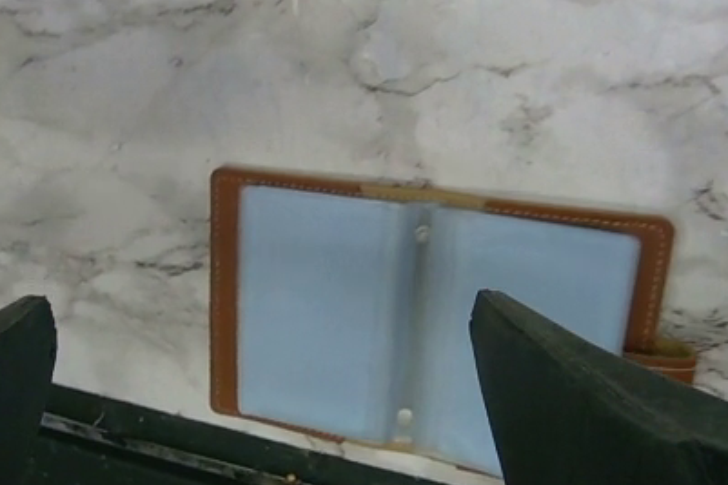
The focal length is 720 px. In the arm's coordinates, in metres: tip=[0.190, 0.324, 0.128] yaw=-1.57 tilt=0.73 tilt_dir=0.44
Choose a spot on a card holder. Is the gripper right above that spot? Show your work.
Card holder: pixel (347, 282)
Spot straight below the gripper: (379, 210)
Gap right in the picture ≈ -0.011 m
Gap up in the picture ≈ -0.027 m
Picture right, in the arm's axes = (cos(yaw), sin(yaw)) = (cos(-1.57), sin(-1.57)) = (0.001, -1.000)
Picture up, in the arm's axes = (-sin(yaw), cos(yaw)) = (1.000, 0.001)
Move = gap right × picture right + gap up × picture up = -0.011 × (0.001, -1.000) + (-0.027) × (1.000, 0.001) = (-0.027, 0.011) m
Target = tip + move = (0.190, 0.324) + (-0.027, 0.011) = (0.163, 0.335) m
Distance to move = √((-0.027)² + 0.011²) = 0.029 m
Lined up (within 0.02 m)? 0.029 ≥ 0.02, so no
